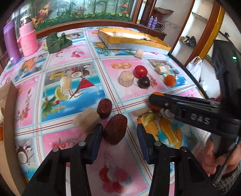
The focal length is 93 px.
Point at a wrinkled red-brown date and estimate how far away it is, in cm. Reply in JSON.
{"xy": [115, 130], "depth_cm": 10.8}
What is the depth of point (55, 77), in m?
0.162
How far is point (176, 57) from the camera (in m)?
1.107
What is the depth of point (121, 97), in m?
0.165
